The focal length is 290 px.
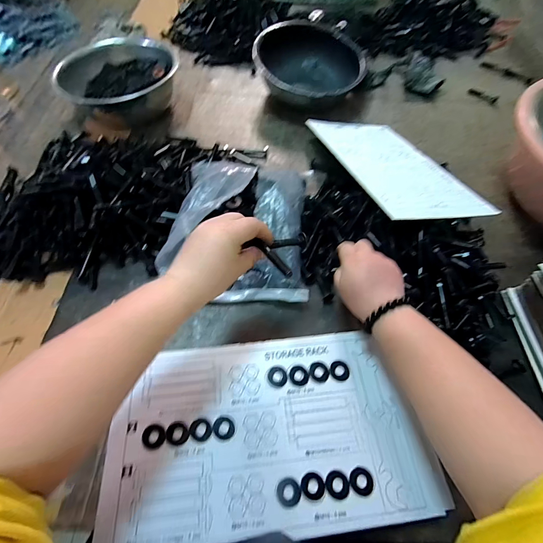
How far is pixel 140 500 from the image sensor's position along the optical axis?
289 mm

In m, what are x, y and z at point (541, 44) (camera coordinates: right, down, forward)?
(0.650, -0.546, 0.709)

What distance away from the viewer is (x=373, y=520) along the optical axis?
0.285 metres

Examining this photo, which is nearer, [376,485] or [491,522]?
[491,522]

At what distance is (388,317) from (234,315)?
0.710 feet

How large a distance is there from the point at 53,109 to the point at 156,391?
27.72 inches

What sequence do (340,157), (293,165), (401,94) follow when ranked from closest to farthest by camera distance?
1. (340,157)
2. (293,165)
3. (401,94)

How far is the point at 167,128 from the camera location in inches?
24.94

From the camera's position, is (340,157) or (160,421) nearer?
(160,421)

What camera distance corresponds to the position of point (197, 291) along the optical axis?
261mm

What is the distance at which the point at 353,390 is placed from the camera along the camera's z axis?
0.344 meters

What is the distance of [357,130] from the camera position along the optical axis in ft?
2.020

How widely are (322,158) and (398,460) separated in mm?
518

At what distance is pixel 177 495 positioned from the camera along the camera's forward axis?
0.958ft

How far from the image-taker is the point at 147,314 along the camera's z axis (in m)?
0.239

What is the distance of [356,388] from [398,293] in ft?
0.397

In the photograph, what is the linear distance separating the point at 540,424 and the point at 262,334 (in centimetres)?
29.4

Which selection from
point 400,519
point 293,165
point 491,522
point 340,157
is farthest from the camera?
point 293,165

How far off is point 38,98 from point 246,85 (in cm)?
48.3

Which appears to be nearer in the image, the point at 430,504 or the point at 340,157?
the point at 430,504

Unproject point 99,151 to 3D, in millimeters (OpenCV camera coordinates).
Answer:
(-271, -189, 465)

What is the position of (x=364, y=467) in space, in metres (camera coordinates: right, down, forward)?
(0.096, 0.203, 0.305)

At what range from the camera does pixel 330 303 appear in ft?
1.480
